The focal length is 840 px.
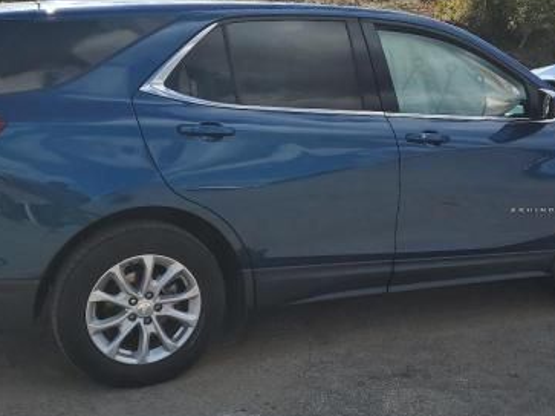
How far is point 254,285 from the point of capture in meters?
4.03

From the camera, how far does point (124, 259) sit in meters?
3.72

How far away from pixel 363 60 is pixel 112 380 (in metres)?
1.97

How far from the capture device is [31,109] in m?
3.59

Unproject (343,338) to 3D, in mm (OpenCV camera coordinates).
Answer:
(356, 706, 4565)

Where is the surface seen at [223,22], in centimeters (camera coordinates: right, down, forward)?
(-25, -88, 401)

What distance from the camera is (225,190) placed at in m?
3.83

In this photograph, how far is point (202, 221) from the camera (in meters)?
3.87

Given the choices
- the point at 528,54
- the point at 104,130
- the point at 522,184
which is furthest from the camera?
the point at 528,54

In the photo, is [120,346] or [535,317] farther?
[535,317]

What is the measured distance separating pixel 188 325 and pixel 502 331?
1850 millimetres

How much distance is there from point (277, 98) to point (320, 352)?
4.38ft

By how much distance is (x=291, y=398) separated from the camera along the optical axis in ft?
12.7

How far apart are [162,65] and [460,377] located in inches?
81.1

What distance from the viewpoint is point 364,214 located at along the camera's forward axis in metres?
4.17

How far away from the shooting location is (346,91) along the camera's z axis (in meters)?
4.20

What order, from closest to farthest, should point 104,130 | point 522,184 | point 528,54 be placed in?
point 104,130 → point 522,184 → point 528,54

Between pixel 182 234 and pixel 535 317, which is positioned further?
pixel 535 317

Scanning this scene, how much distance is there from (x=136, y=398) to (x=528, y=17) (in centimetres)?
2039

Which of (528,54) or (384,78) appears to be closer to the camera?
(384,78)

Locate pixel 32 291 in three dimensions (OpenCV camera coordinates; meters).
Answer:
(-1.04, 0.35, 3.65)

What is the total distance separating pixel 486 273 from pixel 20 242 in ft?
8.08

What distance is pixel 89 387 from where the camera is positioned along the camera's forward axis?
391 cm
